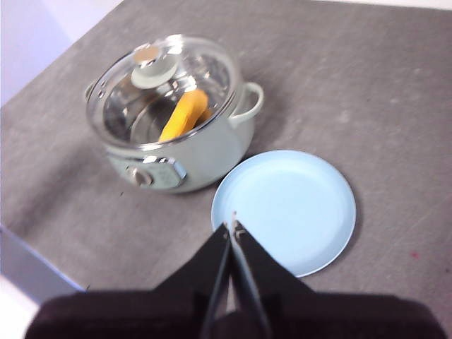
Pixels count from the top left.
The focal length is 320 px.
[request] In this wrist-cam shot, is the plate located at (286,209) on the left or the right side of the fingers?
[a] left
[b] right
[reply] [b]
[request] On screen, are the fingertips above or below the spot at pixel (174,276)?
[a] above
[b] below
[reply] [a]
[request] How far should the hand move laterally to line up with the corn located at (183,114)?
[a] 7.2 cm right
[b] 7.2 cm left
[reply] [b]
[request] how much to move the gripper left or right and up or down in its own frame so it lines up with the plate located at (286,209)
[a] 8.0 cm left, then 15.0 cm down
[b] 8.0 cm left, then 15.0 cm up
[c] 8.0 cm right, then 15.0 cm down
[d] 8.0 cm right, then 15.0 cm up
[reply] [c]
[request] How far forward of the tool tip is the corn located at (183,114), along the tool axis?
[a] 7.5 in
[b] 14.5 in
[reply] [b]
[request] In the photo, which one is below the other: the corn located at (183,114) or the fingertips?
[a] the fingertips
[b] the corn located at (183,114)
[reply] [a]
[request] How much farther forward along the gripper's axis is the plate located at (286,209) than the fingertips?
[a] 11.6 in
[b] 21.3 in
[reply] [a]
